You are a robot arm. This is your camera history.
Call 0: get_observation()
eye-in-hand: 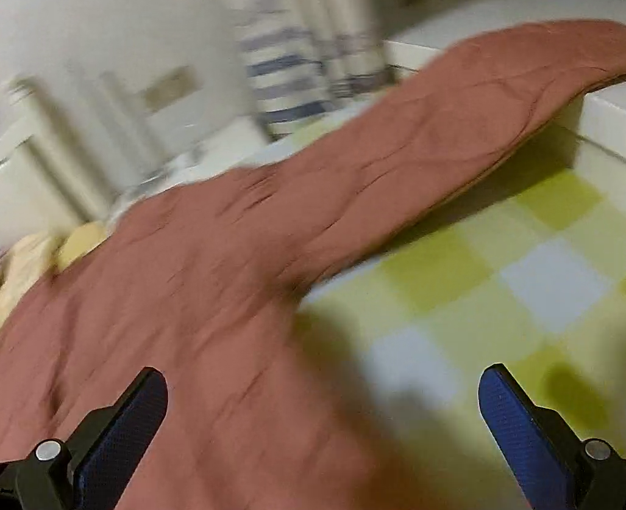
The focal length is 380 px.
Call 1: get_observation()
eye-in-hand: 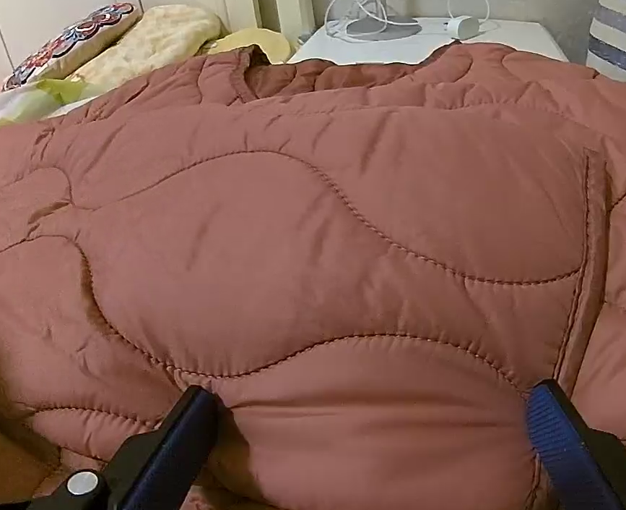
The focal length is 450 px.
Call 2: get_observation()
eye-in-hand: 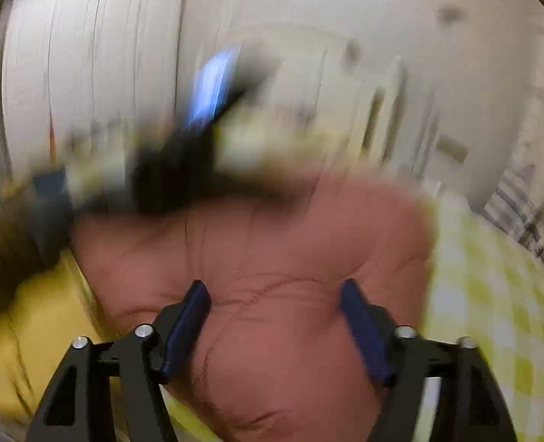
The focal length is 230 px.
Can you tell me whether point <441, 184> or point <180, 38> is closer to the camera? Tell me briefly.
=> Looks like point <441, 184>.
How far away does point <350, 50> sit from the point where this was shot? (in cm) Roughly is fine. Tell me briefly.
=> Its depth is about 98 cm.
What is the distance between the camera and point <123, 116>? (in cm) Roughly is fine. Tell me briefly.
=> Somewhere near 163 cm.
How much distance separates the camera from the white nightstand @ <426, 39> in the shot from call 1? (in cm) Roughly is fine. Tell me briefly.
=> Close to 76 cm.
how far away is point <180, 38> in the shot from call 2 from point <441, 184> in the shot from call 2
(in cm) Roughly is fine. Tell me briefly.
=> ~244 cm
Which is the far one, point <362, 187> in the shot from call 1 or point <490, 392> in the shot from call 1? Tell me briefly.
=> My answer is point <362, 187> in the shot from call 1.
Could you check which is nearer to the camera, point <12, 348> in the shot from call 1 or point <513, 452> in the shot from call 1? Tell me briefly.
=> Point <513, 452> in the shot from call 1 is closer to the camera.
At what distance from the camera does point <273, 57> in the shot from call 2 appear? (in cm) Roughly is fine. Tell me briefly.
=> That's 123 cm.
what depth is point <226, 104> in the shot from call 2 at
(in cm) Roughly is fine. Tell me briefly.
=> Maybe 19 cm.
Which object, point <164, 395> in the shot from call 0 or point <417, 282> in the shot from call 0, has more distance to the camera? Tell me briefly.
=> My answer is point <417, 282> in the shot from call 0.
